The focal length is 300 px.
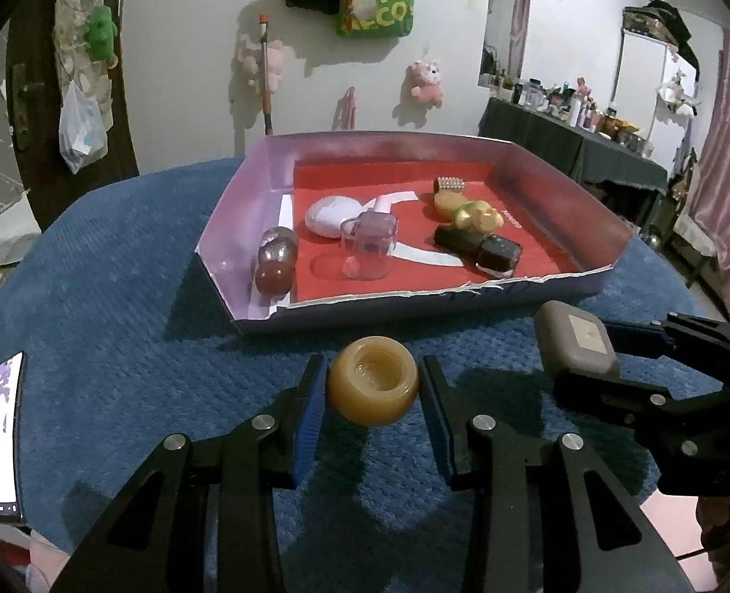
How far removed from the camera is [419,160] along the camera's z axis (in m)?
0.33

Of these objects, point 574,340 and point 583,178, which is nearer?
point 574,340

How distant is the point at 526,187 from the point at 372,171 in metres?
0.19

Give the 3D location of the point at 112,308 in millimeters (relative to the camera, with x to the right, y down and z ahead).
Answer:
(-214, 12, 189)

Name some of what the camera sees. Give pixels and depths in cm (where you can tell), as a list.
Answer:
- blue cloth [104,288]
- purple tray [423,309]: 17.8 cm
- amber round jar [372,380]: 11.1 cm
- phone [3,435]

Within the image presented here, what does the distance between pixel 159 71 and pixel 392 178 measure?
4.397 ft

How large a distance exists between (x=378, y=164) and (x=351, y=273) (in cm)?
16.6

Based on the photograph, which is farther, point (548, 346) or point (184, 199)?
point (184, 199)

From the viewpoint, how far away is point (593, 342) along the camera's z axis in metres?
0.12

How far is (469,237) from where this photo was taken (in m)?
0.24

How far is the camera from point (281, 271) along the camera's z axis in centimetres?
19.8

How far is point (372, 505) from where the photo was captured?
116 millimetres

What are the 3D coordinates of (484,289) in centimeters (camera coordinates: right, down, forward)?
(7.0, -0.4, 16.7)

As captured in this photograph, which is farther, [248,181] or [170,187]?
[170,187]

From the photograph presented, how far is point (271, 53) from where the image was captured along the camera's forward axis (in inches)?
34.69

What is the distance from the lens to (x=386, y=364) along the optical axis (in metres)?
0.11

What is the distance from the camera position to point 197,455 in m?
0.06

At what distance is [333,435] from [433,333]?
9.2cm
